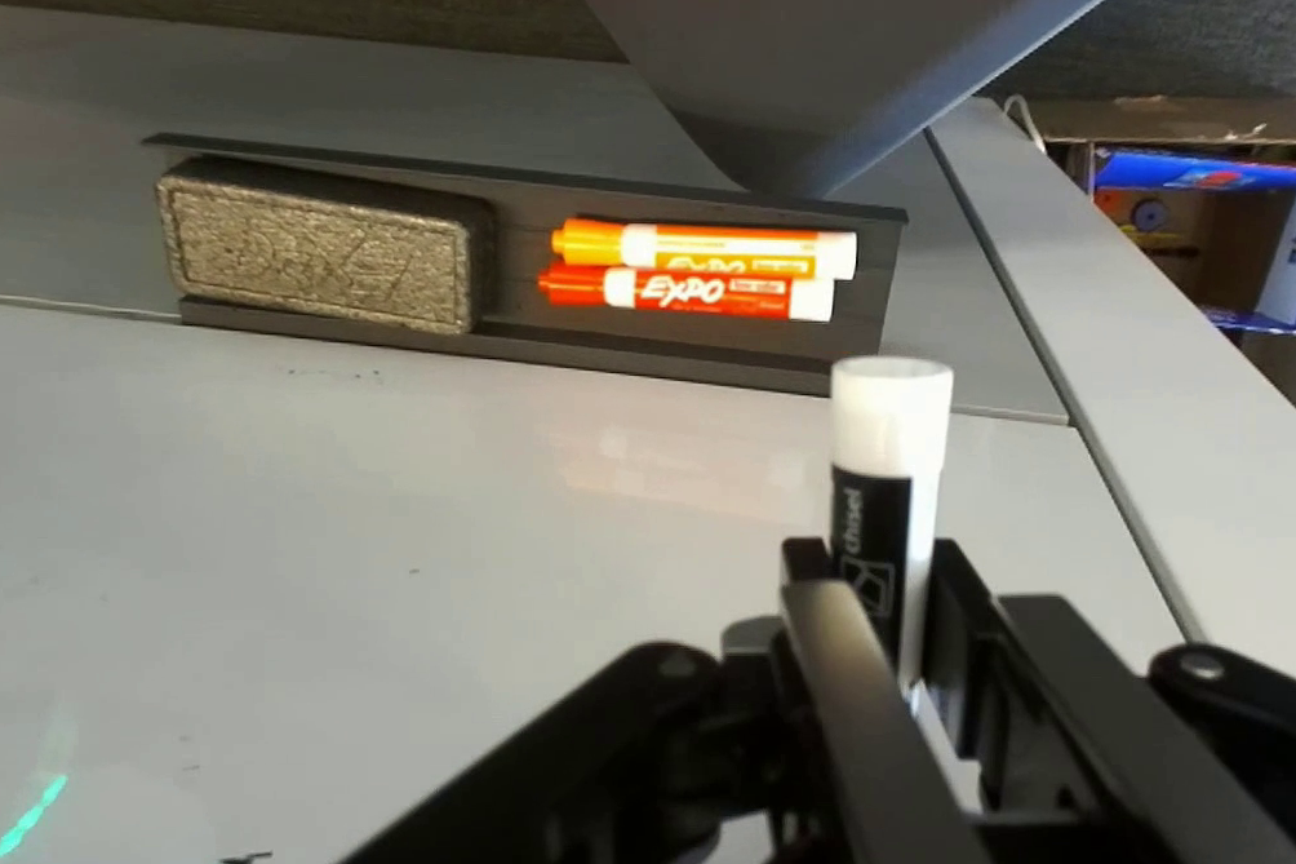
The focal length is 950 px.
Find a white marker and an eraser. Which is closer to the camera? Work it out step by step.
White marker: pixel (891, 413), depth ≈ 14.0 cm
Eraser: pixel (318, 247), depth ≈ 38.3 cm
Compare the depths: 14.0 < 38.3
Answer: white marker
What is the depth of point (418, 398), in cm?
37.7
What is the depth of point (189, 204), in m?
0.379
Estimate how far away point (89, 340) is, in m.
0.401
